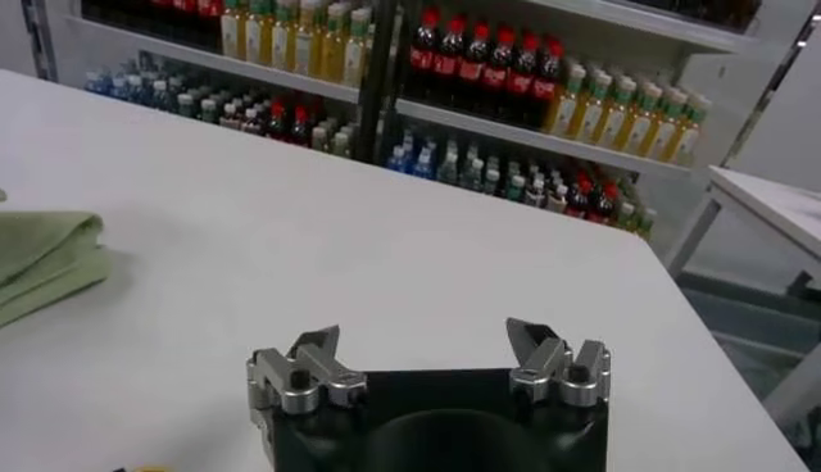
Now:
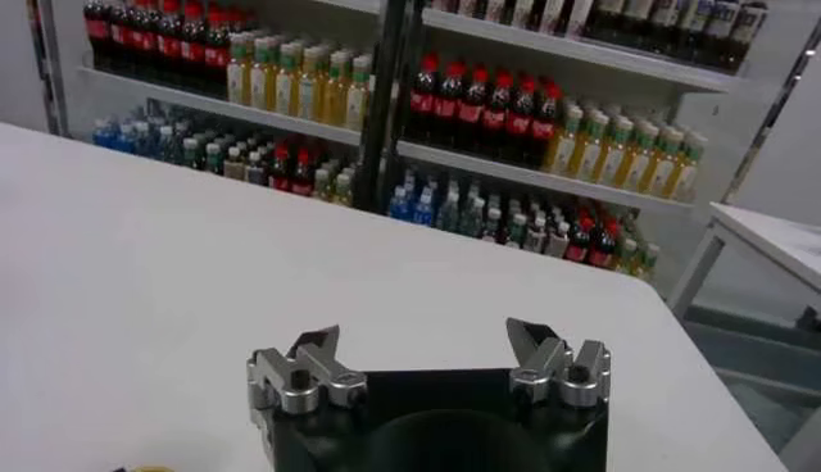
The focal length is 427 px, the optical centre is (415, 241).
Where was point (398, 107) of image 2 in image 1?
[397, 63]
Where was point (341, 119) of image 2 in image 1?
[339, 76]
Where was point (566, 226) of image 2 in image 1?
[564, 189]
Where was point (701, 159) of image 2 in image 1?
[703, 122]
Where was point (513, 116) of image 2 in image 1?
[514, 74]
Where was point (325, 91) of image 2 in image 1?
[322, 46]
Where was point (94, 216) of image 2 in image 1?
[90, 160]
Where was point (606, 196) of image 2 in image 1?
[605, 159]
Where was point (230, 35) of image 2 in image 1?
out of view
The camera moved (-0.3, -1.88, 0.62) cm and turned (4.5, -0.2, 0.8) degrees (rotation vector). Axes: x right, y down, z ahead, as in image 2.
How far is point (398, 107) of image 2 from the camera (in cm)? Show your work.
Same point in image 1: (397, 63)
Lens distortion: small
Corrected for the turn = (397, 63) rotated by (-4.5, 0.2, -0.8) degrees = (397, 101)
Parallax in y = 101 - 107 = -6 px, too small to triangulate
Depth by eye ≈ 118.2 cm
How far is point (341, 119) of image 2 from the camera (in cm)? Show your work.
Same point in image 1: (339, 76)
Lens distortion: small
Corrected for the turn = (339, 76) rotated by (-4.5, 0.2, -0.8) degrees = (341, 115)
Parallax in y = 115 - 119 = -4 px, too small to triangulate
Depth by eye ≈ 126.8 cm
